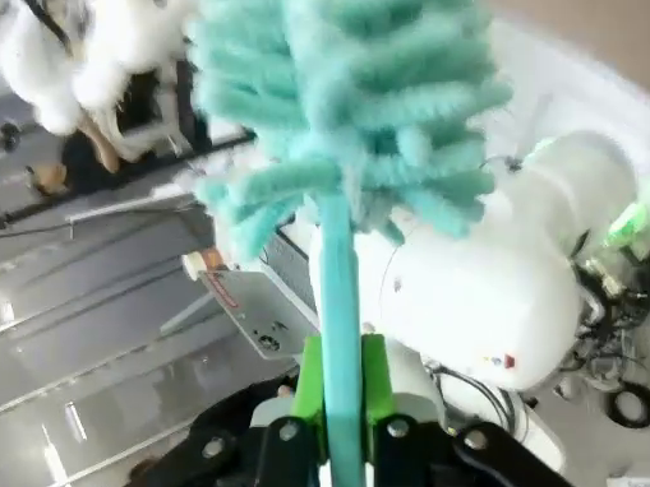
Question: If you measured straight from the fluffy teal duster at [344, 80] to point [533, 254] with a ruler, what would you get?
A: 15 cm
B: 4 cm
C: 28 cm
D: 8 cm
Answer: C

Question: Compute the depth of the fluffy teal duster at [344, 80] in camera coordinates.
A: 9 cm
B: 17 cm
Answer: A

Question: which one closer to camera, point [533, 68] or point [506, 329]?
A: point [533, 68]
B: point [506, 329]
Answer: B

